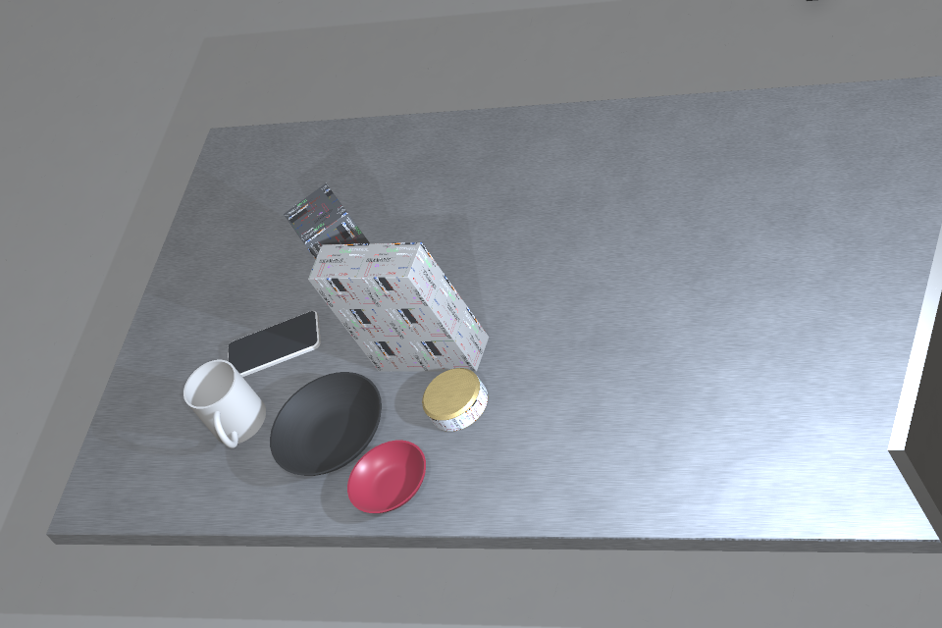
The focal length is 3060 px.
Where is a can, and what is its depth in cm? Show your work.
Position in the image: (454, 399)
Edge pixels: (429, 416), (481, 381)
Span in pixels = √((481 - 429)² + (416 - 381)²) = 63 px
Real span ≈ 8.4 cm
Depth = focal length · real span / span in pixels = 3060 · 8.4 / 63 = 408.0 cm
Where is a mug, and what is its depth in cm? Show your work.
Position in the image: (225, 402)
Edge pixels: (197, 369), (252, 435)
Span in pixels = √((252 - 197)² + (435 - 369)²) = 86 px
Real span ≈ 11.9 cm
Depth = focal length · real span / span in pixels = 3060 · 11.9 / 86 = 423.4 cm
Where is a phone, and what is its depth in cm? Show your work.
Position in the image: (275, 343)
Edge pixels: (229, 362), (319, 327)
Span in pixels = √((319 - 229)² + (362 - 327)²) = 97 px
Real span ≈ 14.2 cm
Depth = focal length · real span / span in pixels = 3060 · 14.2 / 97 = 448.0 cm
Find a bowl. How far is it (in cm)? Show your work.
Position in the image: (326, 424)
Edge pixels: (282, 468), (370, 380)
Span in pixels = √((370 - 282)² + (468 - 380)²) = 124 px
Real span ≈ 16.8 cm
Depth = focal length · real span / span in pixels = 3060 · 16.8 / 124 = 414.6 cm
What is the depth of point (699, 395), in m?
3.940
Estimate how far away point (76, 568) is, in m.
5.162
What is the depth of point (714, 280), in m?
4.049
